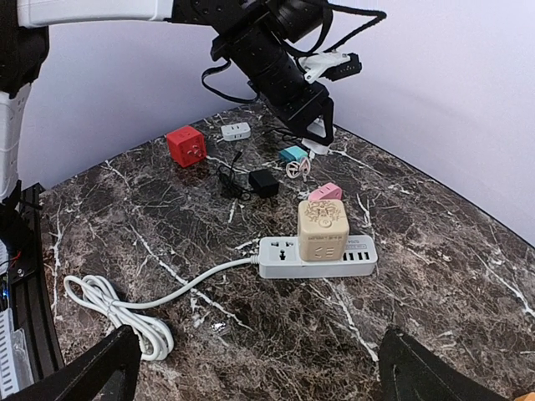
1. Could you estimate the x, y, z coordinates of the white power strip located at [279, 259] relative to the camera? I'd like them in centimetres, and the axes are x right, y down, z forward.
2.6, 7.5, 36.3
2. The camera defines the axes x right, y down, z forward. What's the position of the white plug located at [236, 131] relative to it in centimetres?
-5.3, -16.2, 65.0
